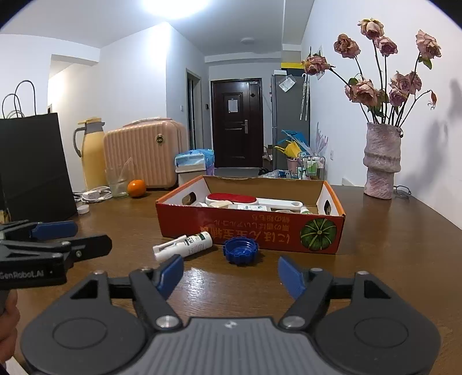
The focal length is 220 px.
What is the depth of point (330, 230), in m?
0.305
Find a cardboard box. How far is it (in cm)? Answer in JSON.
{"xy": [250, 232], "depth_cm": 34.4}
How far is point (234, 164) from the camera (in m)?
5.007
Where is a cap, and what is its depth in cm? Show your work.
Position in the image: (240, 249)
Edges: (223, 251), (258, 251)
Span in the image = 258 − 223 = 35 px
Physical span ≈ 5.2 cm
Distance = focal length × physical span ÷ span in the image = 220 × 5.2 ÷ 35 = 32.7 cm
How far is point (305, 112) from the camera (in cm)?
277.3
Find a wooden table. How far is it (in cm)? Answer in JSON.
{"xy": [390, 259], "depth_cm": 28.4}
